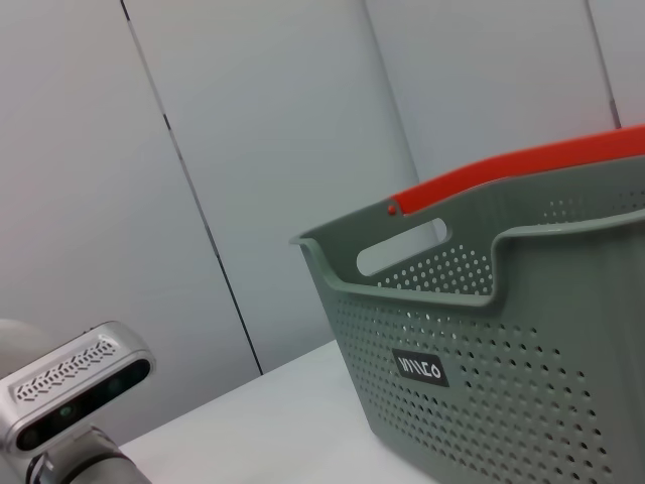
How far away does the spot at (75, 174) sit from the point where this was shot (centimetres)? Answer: Around 81.5 centimetres
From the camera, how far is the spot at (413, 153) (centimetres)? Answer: Around 92.3 centimetres
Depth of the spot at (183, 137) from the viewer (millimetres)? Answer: Around 849 millimetres
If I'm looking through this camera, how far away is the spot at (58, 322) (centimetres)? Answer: Around 82.5 centimetres
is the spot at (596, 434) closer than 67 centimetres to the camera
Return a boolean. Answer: True
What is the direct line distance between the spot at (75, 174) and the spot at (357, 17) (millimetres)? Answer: Around 456 millimetres
